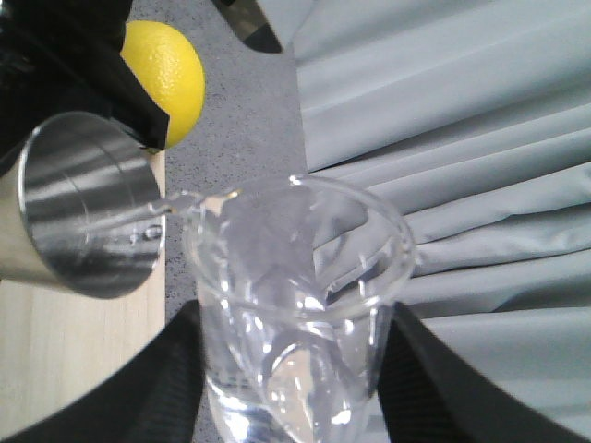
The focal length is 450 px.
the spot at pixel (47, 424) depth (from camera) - 6.6 cm
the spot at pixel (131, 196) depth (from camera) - 13.7 cm
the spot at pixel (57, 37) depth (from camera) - 14.4 cm
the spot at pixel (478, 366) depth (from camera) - 53.3 cm
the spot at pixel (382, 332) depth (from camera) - 10.2 cm
